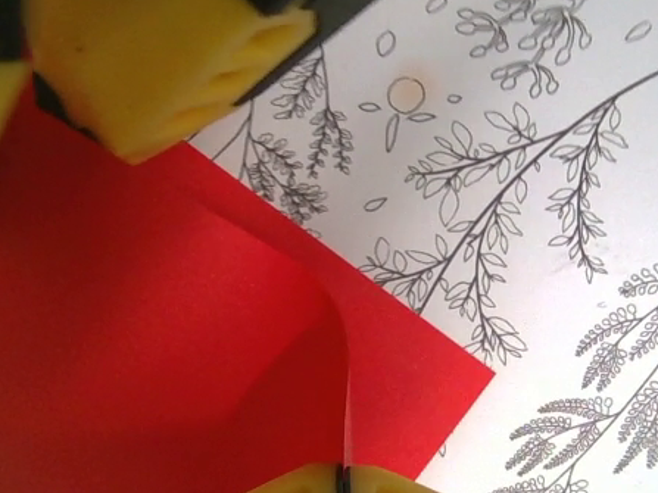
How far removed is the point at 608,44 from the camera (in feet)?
0.468

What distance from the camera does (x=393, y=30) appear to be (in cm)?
14.5

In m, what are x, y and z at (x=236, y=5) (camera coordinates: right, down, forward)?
(-0.012, -0.030, 0.074)

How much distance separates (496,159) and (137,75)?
0.087 m

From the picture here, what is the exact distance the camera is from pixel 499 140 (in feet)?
0.464

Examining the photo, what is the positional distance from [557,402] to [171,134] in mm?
106

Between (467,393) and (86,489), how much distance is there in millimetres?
95

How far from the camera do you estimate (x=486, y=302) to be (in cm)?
13.8

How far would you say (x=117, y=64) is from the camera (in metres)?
0.092

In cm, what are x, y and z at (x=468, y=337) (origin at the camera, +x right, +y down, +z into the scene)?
(3.4, 2.2, 13.7)

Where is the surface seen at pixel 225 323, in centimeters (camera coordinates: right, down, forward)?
(-2.5, 1.9, 13.7)

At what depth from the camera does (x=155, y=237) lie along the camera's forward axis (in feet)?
0.457

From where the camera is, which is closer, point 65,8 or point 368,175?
point 65,8

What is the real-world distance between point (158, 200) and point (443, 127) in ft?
0.236

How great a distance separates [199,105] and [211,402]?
7.3cm

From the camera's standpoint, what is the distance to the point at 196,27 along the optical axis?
79mm

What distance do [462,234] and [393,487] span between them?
0.246ft

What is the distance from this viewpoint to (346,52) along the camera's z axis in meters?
0.145

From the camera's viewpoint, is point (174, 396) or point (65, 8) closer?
point (65, 8)

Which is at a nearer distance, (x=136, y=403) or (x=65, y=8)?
(x=65, y=8)

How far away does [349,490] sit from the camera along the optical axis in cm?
7.7
